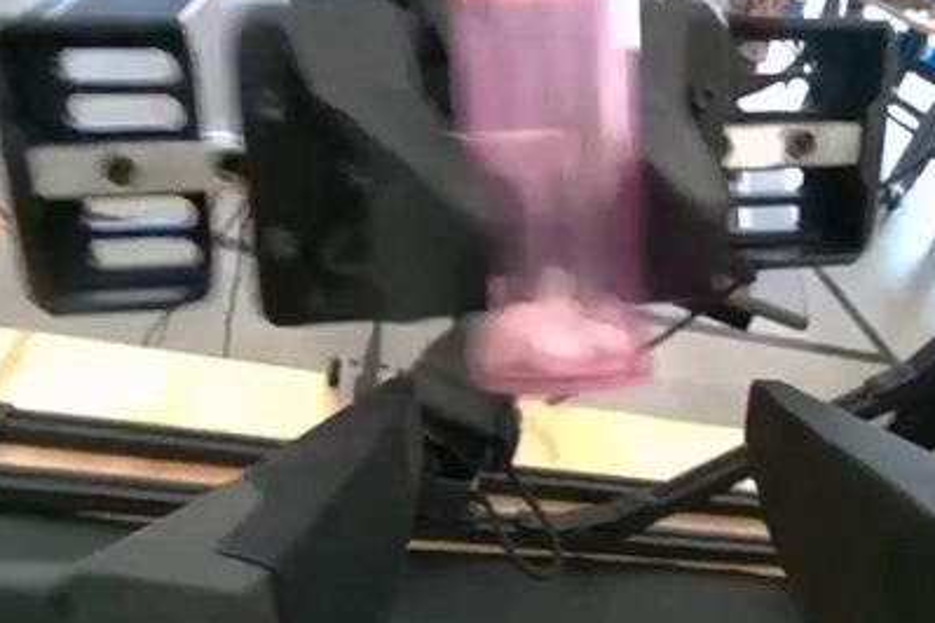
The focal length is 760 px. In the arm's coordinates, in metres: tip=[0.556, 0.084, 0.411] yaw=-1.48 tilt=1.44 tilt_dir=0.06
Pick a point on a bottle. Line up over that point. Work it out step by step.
Bottle: at (547, 141)
Going straight down, the gripper lands at: (580, 423)
Gap right in the picture ≈ -0.016 m
Gap up in the picture ≈ 0.001 m
Picture right, in the arm's axes = (cos(yaw), sin(yaw)) = (cos(-1.48), sin(-1.48)) = (0.091, -0.996)
Picture up, in the arm's axes = (-sin(yaw), cos(yaw)) = (0.996, 0.091)
Move = gap right · picture right + gap up · picture up = -0.016 · (0.091, -0.996) + 0.001 · (0.996, 0.091) = (0.000, 0.016) m
Goal = tip + move = (0.556, 0.084) + (0.000, 0.016) = (0.556, 0.100) m
Distance to move = √(0.000² + 0.016²) = 0.016 m
Already lined up (within 0.02 m)? 0.016 < 0.02, so yes
